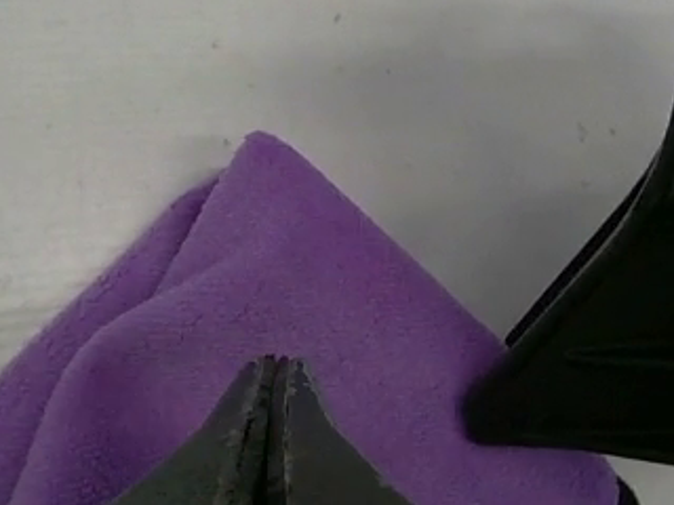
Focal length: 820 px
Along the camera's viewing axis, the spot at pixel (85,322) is 205 millimeters out.
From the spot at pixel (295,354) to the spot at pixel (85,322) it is 53 millimeters.
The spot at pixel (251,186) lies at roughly 210 millimeters from the camera.
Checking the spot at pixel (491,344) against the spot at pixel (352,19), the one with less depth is the spot at pixel (491,344).
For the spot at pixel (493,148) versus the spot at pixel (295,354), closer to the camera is the spot at pixel (295,354).
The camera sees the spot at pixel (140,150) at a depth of 229 millimeters.
